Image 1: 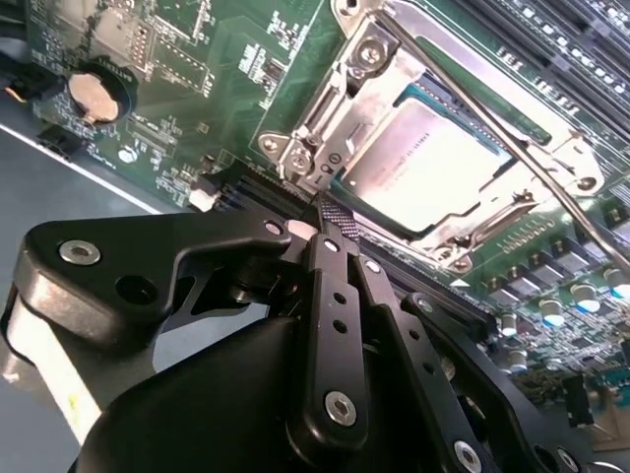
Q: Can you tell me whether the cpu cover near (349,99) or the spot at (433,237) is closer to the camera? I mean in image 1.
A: the cpu cover near (349,99)
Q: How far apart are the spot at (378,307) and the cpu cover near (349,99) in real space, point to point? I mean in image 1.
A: about 0.064 m
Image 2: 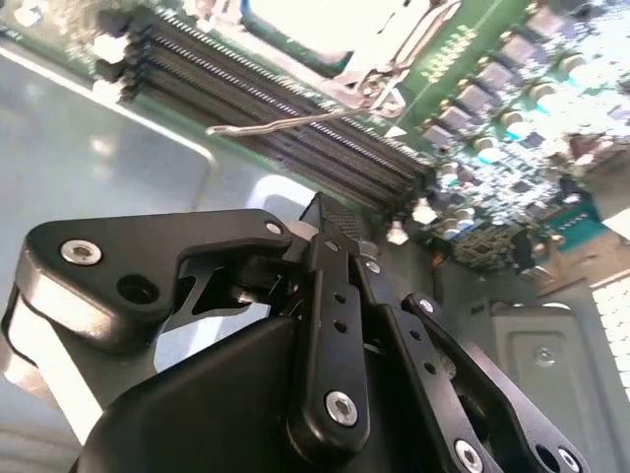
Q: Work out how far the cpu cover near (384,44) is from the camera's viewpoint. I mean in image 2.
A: about 0.137 m
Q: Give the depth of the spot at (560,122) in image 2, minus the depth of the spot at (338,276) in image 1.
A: 0.047 m
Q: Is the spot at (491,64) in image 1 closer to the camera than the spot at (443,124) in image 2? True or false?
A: true
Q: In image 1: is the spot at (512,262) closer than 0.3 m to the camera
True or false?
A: true
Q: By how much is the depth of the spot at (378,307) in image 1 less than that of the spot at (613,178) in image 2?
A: 0.057 m
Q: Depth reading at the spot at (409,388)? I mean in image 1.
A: about 0.077 m
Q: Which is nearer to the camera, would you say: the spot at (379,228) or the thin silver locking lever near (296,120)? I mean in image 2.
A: the thin silver locking lever near (296,120)
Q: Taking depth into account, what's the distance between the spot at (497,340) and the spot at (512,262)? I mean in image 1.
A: about 0.043 m
